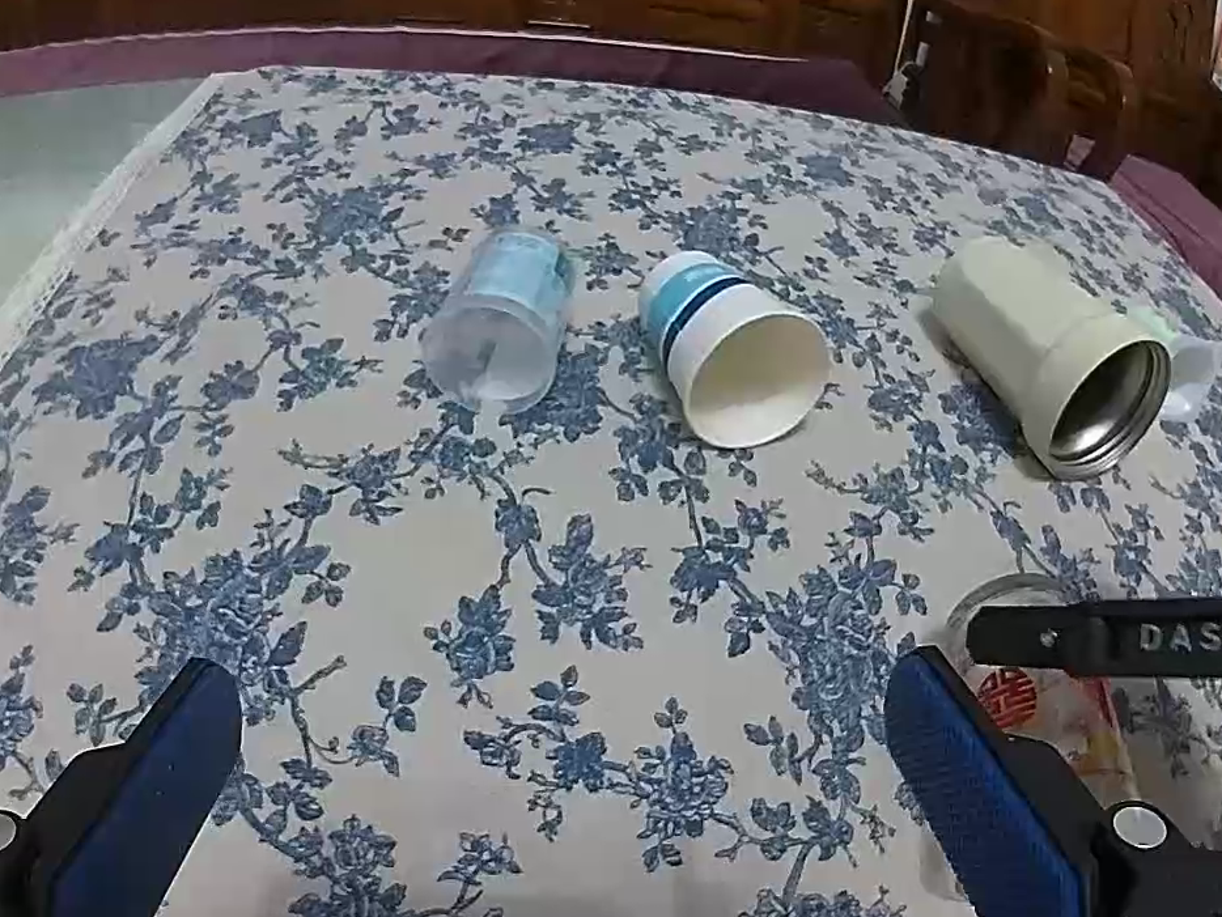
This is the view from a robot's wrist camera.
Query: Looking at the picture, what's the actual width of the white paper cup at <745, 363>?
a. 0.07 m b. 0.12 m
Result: a.
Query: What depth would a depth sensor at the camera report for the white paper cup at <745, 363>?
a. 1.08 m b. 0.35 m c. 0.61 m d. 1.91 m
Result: b.
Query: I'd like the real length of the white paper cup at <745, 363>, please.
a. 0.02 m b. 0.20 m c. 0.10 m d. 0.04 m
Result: c.
